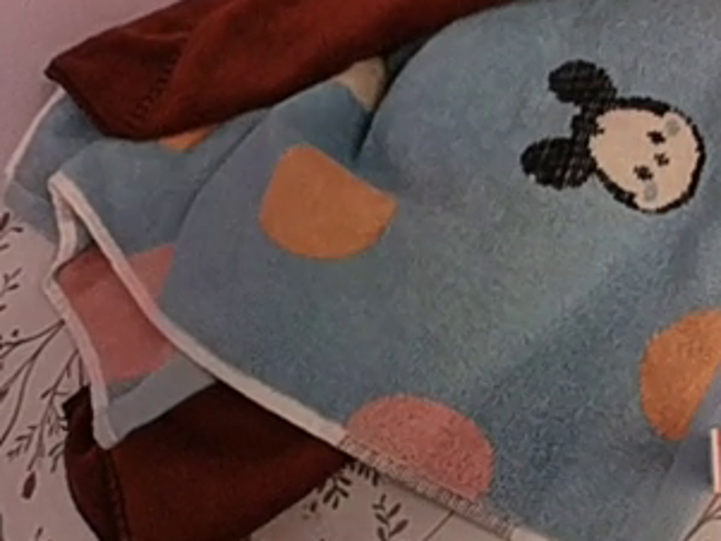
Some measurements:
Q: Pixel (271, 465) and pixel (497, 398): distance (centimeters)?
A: It comes to 7.2 centimeters.
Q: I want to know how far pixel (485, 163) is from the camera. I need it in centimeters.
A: Roughly 25.0 centimeters from the viewpoint.
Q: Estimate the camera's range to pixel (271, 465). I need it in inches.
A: 9.6 inches or so.
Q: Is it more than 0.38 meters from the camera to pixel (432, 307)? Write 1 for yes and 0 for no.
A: 0
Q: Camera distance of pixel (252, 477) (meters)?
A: 0.244 meters from the camera.
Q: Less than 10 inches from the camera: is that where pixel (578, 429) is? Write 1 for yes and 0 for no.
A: 1
